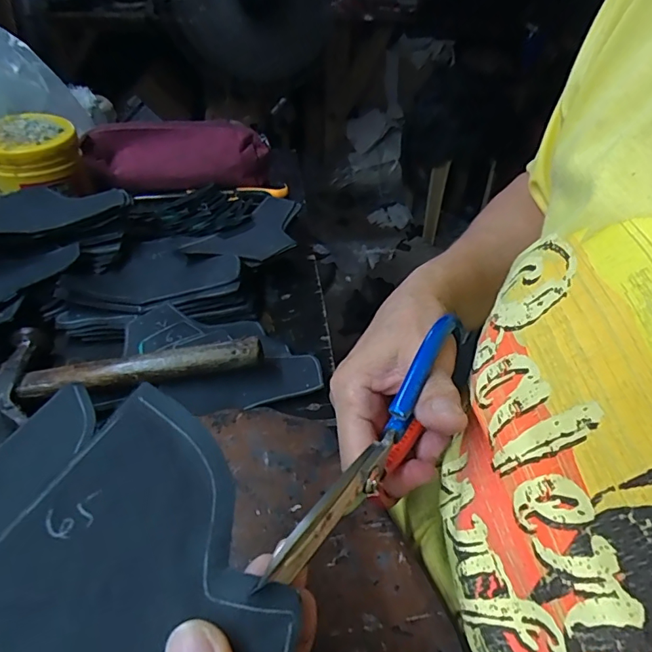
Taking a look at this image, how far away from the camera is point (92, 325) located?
0.389m

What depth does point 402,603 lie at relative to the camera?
0.223 metres

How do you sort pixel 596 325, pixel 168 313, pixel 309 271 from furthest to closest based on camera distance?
1. pixel 309 271
2. pixel 168 313
3. pixel 596 325

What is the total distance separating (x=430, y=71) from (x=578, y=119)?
174.0cm

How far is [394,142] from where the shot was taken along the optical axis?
1.870 meters

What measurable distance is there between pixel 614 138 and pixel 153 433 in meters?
0.211

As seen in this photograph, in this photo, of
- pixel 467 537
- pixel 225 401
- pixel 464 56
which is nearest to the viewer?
pixel 467 537

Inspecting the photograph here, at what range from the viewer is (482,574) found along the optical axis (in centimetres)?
20.4

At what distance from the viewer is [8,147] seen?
0.477 meters

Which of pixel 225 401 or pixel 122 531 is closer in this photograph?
pixel 122 531

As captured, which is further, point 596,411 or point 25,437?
point 25,437

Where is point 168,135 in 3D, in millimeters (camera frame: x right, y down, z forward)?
(-194, -235, 575)

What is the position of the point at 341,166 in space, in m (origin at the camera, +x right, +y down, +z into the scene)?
(0.063, -0.652, 1.910)

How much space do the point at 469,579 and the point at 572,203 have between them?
0.173 m

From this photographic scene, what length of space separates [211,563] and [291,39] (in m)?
1.433

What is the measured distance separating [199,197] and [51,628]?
50.0 centimetres

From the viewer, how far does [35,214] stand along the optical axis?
41.9cm

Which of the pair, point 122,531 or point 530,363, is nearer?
point 122,531

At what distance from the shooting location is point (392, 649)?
209 mm

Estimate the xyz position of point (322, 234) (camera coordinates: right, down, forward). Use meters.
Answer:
(-0.015, -0.377, 1.919)

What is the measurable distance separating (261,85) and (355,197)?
677 mm

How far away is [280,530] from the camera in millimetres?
253

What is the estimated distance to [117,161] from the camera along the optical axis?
57.6cm
